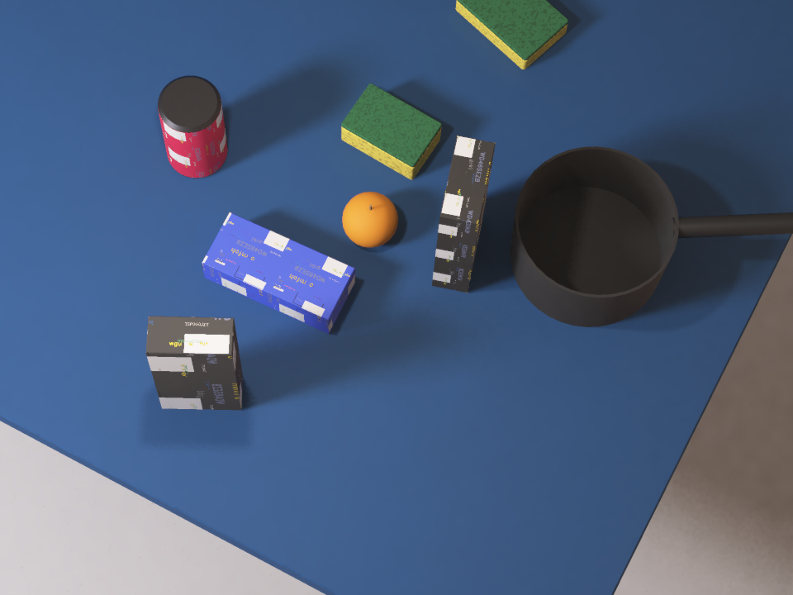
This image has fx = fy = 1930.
How far does the camera sit from the box located at (278,273)? No need to be exact. -> Around 202 centimeters.
How far does the camera sit from the can located at (192,126)? No need to be exact. -> Around 200 centimeters.
How far does the camera sit from pixel (276,484)? No need to be exact. -> Around 199 centimeters.
How far does the camera sit from pixel (525,25)? No need to be exact. -> Around 215 centimeters.
How far does the camera sit from pixel (187,147)? No need to be exact. -> Around 203 centimeters.
How far does the camera sit from pixel (574,257)? No need to be exact. -> Around 208 centimeters.
Could you estimate how far pixel (565,166) is from the camera? No need to be exact. -> Around 206 centimeters.
